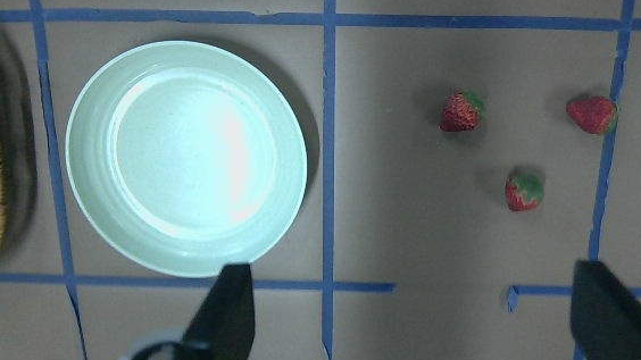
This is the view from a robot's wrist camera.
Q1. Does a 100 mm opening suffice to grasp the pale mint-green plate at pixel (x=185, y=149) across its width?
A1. no

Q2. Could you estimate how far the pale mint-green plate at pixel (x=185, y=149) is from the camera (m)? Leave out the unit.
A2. 0.454

